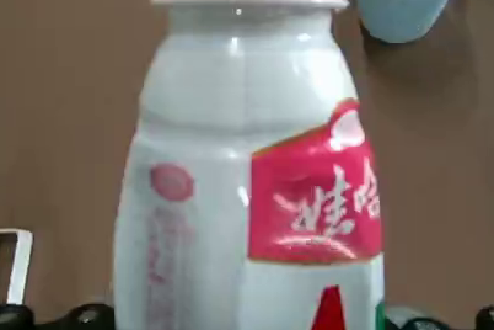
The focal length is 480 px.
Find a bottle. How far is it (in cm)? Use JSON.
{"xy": [248, 260], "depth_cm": 8.5}
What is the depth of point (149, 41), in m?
0.38
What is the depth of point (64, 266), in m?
0.32
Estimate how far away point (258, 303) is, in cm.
8.6
